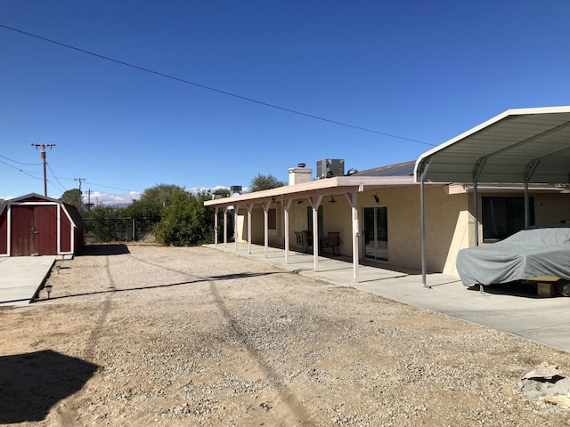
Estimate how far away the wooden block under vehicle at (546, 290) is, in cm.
820.3
